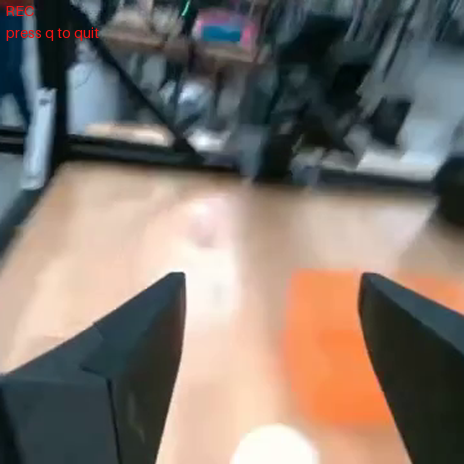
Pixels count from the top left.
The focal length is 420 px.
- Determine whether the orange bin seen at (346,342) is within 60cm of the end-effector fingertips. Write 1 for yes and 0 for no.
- 1
